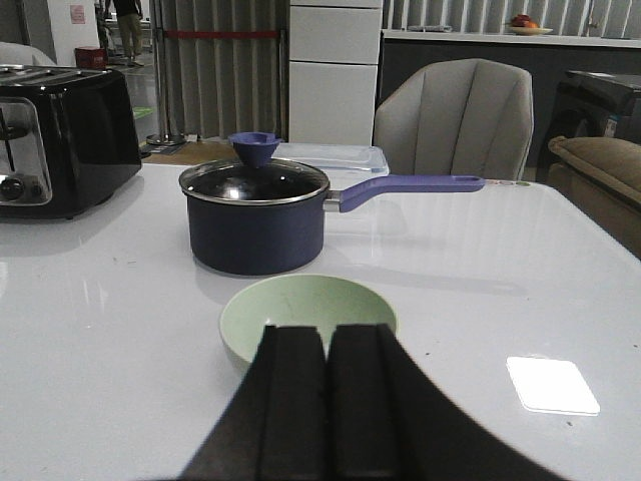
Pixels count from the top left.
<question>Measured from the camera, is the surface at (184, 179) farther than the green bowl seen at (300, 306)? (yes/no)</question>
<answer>yes</answer>
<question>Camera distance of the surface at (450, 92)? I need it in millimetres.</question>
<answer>I'd say 1609 mm.</answer>
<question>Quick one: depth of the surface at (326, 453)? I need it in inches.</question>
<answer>Around 3.1 in.</answer>
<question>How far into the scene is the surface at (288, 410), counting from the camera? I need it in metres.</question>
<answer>0.085 m.</answer>
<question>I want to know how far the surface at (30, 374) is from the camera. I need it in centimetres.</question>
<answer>About 39.0 cm from the camera.</answer>
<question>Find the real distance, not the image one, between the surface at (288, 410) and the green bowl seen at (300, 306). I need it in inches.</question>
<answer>That's roughly 13.7 in.</answer>
